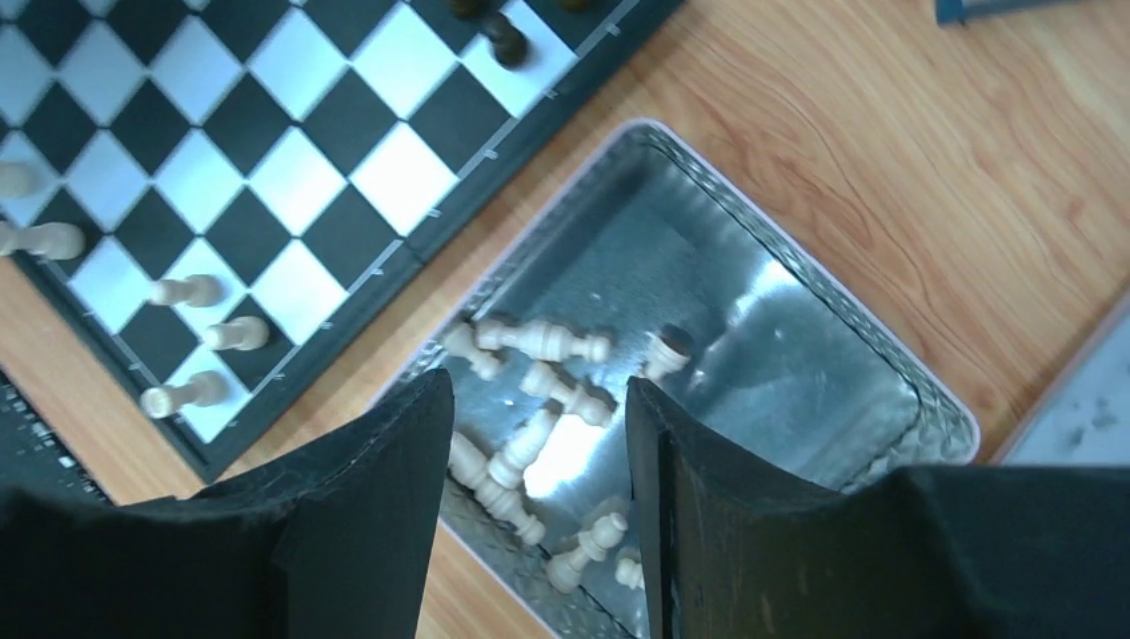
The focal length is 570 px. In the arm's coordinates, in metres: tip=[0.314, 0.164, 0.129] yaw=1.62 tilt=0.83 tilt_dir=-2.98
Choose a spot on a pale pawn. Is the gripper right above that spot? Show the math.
Pale pawn: at (539, 338)
Where the gripper would land: (576, 344)
Error right in the image ≈ -0.016 m
Error up in the image ≈ 0.002 m
Image right, in the arm's axes = (cos(yaw), sin(yaw)) = (cos(1.62), sin(1.62)) = (-0.049, 0.999)
Image up, in the arm's axes = (-sin(yaw), cos(yaw)) = (-0.999, -0.049)
Move = error right × image right + error up × image up = -0.016 × (-0.049, 0.999) + 0.002 × (-0.999, -0.049) = (-0.001, -0.016) m
New position = tip + move = (0.314, 0.164) + (-0.001, -0.016) = (0.313, 0.148) m
Length of the move = √((-0.001)² + (-0.016)²) = 0.016 m
Lined up (within 0.02 m)? 0.016 < 0.02, so yes
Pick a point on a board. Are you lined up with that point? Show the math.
Board: at (268, 143)
Where the gripper would land: (576, 344)
Error right in the image ≈ -0.140 m
Error up in the image ≈ 0.091 m
Image right, in the arm's axes = (cos(yaw), sin(yaw)) = (cos(1.62), sin(1.62)) = (-0.049, 0.999)
Image up, in the arm's axes = (-sin(yaw), cos(yaw)) = (-0.999, -0.049)
Move = error right × image right + error up × image up = -0.140 × (-0.049, 0.999) + 0.091 × (-0.999, -0.049) = (-0.084, -0.144) m
New position = tip + move = (0.314, 0.164) + (-0.084, -0.144) = (0.230, 0.020) m
Length of the move = √((-0.084)² + (-0.144)²) = 0.167 m
Lined up (within 0.02 m)? 0.167 ≥ 0.02, so no
